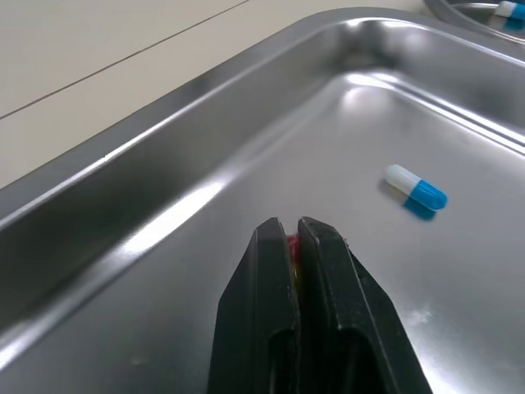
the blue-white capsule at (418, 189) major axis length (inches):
1
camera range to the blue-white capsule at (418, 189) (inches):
4
